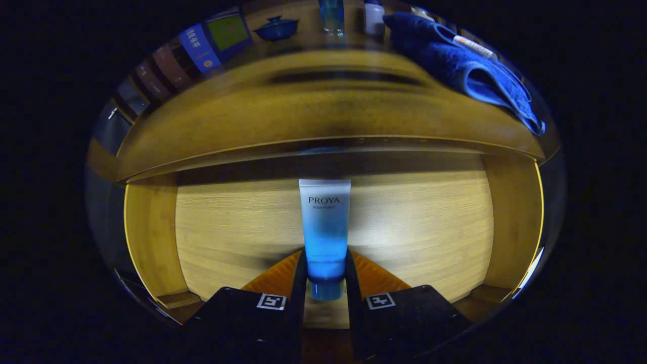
What's the range from the camera to the tube (cm)? Round it. Digits only.
11
Can I get the width of the tube (cm)? Round it. Digits only.
3
